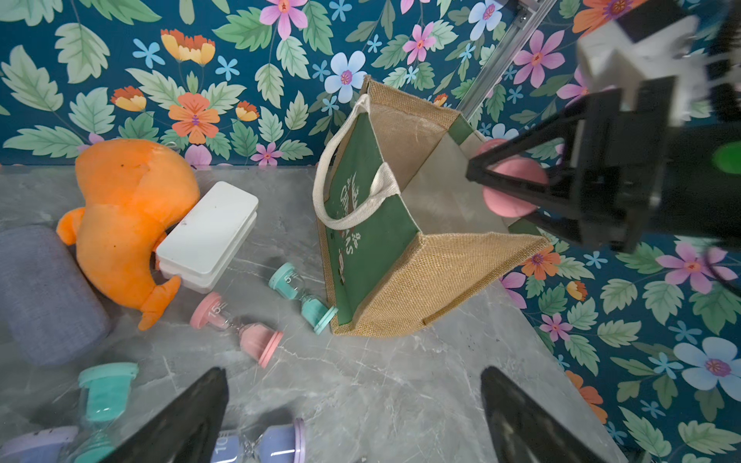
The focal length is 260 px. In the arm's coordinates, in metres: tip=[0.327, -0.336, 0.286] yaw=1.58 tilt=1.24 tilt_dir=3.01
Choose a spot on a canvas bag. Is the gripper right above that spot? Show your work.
Canvas bag: at (413, 249)
Going straight down, the gripper lands at: (264, 447)
Offset right in the image ≈ 0.075 m
Offset up in the image ≈ 0.118 m
Image right, in the arm's axes = (cos(yaw), sin(yaw)) = (cos(1.58), sin(1.58)) = (-0.009, 1.000)
Image up, in the arm's axes = (-sin(yaw), cos(yaw)) = (-1.000, -0.009)
Move = offset right × image right + offset up × image up = 0.075 × (-0.009, 1.000) + 0.118 × (-1.000, -0.009) = (-0.119, 0.074) m
Goal = tip + move = (0.327, -0.336) + (-0.119, 0.074) = (0.208, -0.262) m
Distance to move = √((-0.119)² + 0.074²) = 0.140 m
Lined up (within 0.02 m)? 0.140 ≥ 0.02, so no
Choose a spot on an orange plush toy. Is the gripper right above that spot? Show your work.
Orange plush toy: at (137, 184)
Going straight down, the gripper lands at: (264, 447)
Offset right in the image ≈ -0.206 m
Offset up in the image ≈ 0.217 m
Image right, in the arm's axes = (cos(yaw), sin(yaw)) = (cos(1.58), sin(1.58)) = (-0.009, 1.000)
Image up, in the arm's axes = (-sin(yaw), cos(yaw)) = (-1.000, -0.009)
Move = offset right × image right + offset up × image up = -0.206 × (-0.009, 1.000) + 0.217 × (-1.000, -0.009) = (-0.215, -0.208) m
Goal = tip + move = (0.327, -0.336) + (-0.215, -0.208) = (0.112, -0.544) m
Distance to move = √((-0.215)² + (-0.208)²) = 0.299 m
Lined up (within 0.02 m)? 0.299 ≥ 0.02, so no
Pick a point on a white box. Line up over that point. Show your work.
White box: at (197, 251)
Going straight down, the gripper lands at: (264, 447)
Offset right in the image ≈ -0.126 m
Offset up in the image ≈ 0.172 m
Image right, in the arm's axes = (cos(yaw), sin(yaw)) = (cos(1.58), sin(1.58)) = (-0.009, 1.000)
Image up, in the arm's axes = (-sin(yaw), cos(yaw)) = (-1.000, -0.009)
Move = offset right × image right + offset up × image up = -0.126 × (-0.009, 1.000) + 0.172 × (-1.000, -0.009) = (-0.171, -0.128) m
Goal = tip + move = (0.327, -0.336) + (-0.171, -0.128) = (0.156, -0.464) m
Distance to move = √((-0.171)² + (-0.128)²) = 0.214 m
Lined up before the move (within 0.02 m)? 0.214 ≥ 0.02, so no
